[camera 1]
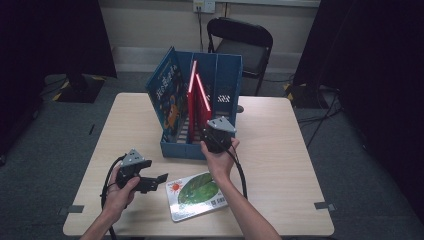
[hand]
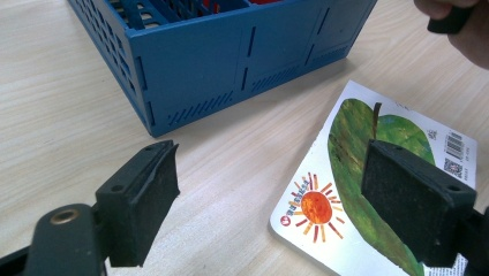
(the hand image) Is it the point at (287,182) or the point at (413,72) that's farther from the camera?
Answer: point at (413,72)
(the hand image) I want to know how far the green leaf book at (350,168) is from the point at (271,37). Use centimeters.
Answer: 11.9
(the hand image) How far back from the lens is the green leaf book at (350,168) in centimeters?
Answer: 19.3
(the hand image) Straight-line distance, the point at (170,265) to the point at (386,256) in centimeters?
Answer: 13.5
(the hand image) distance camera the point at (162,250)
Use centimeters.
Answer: 15.2
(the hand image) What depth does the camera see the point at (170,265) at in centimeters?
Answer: 14.7
